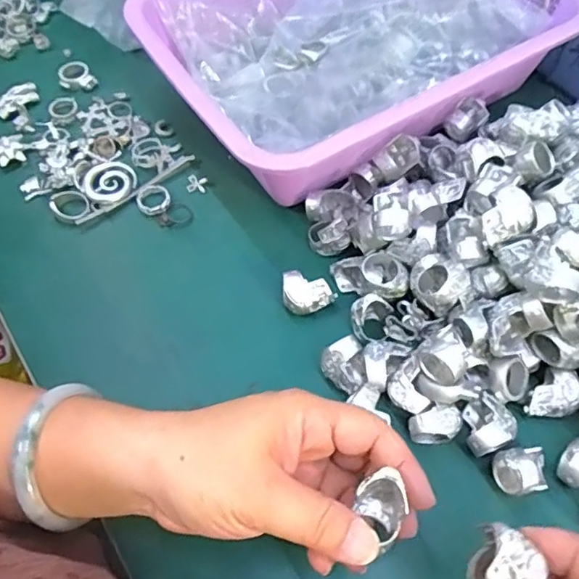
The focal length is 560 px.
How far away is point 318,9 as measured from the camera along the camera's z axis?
0.457 meters

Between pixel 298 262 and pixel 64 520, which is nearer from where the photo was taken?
pixel 64 520

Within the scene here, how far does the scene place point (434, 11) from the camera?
44.0 centimetres

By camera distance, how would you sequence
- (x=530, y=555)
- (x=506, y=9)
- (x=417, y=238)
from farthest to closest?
(x=506, y=9)
(x=417, y=238)
(x=530, y=555)

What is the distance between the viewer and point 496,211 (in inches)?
12.13

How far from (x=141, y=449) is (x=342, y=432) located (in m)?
0.087

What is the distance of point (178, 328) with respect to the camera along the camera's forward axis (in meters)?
0.368

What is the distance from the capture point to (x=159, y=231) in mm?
406

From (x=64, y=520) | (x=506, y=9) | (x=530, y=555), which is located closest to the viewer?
(x=530, y=555)

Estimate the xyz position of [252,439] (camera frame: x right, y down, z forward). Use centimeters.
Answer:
(-1.6, 6.3, 23.5)

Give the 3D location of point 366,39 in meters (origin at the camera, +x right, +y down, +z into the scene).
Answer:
(0.062, -0.201, 0.446)

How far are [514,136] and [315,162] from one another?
5.29 inches

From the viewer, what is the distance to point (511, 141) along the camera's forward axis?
1.191 ft

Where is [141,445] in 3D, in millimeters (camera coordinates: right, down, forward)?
(-64, 67, 239)

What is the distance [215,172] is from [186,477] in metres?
0.271

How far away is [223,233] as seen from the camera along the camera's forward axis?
1.329 feet

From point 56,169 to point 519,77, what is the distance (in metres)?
0.368

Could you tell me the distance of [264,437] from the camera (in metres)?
0.236

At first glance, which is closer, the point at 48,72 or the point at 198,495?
the point at 198,495

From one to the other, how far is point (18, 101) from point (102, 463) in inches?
14.07

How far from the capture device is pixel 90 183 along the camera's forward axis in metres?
0.418

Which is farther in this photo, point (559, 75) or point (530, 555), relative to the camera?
point (559, 75)

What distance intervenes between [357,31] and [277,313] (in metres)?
0.247
